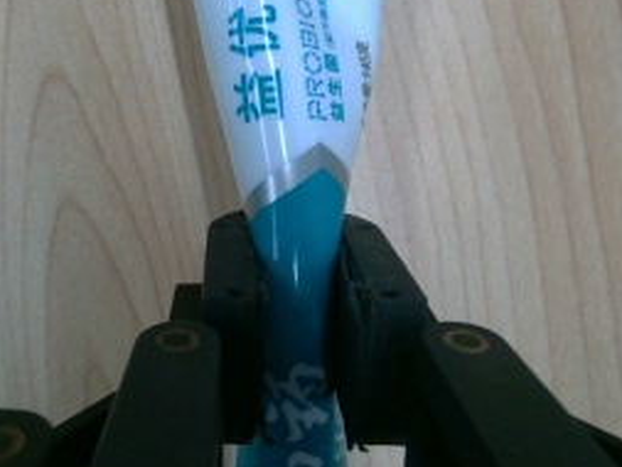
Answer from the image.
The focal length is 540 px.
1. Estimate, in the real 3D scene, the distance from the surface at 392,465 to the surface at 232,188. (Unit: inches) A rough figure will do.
About 3 in apart.
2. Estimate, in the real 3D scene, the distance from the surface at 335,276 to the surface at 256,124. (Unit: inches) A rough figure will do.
About 1 in apart.
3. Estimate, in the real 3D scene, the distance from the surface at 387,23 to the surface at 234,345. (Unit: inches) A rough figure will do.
About 3 in apart.
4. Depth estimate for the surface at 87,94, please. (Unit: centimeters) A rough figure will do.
Somewhere near 11 cm.
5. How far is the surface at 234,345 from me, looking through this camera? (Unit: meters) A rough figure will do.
Approximately 0.08 m.
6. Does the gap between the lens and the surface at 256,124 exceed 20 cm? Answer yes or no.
no
